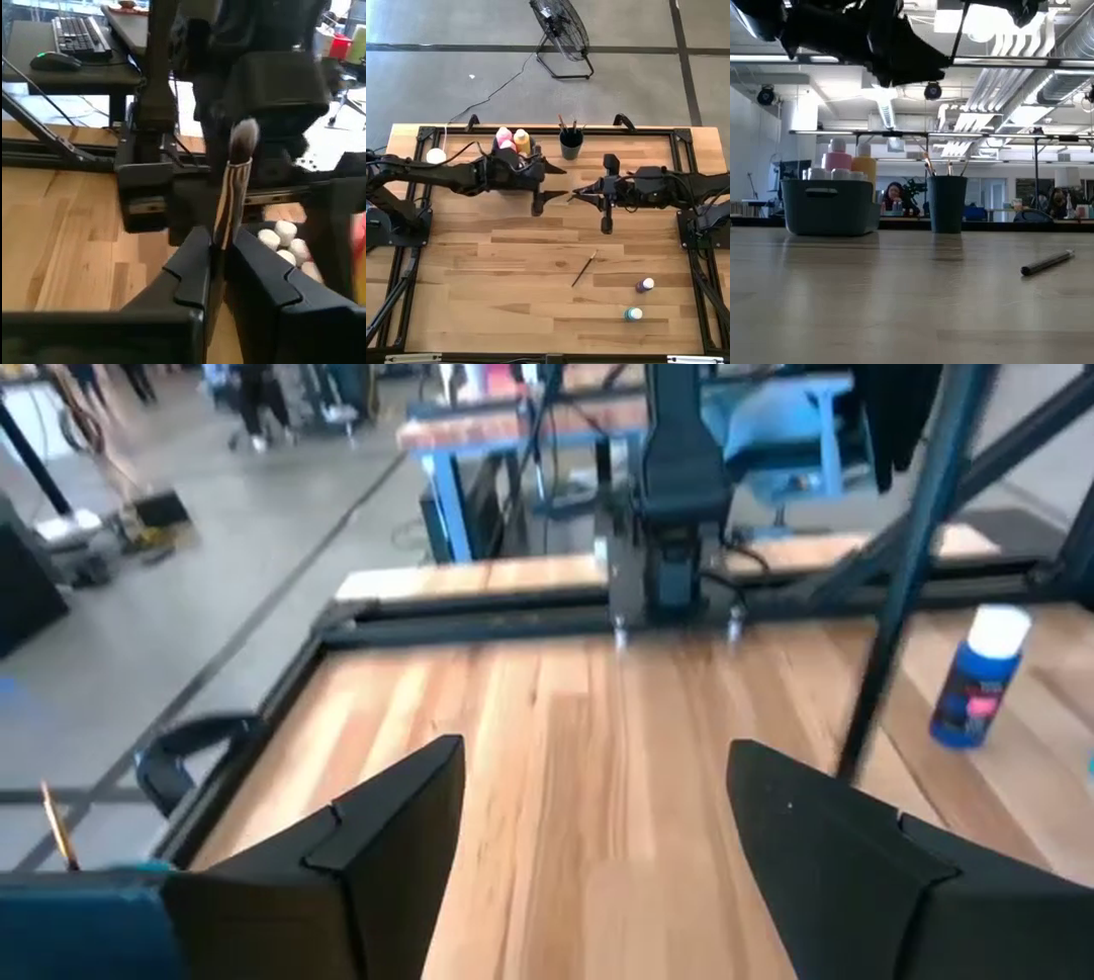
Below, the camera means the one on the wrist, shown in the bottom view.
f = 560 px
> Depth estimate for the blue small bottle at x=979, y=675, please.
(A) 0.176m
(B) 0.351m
B
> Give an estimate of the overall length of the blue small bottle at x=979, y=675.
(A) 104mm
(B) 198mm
A
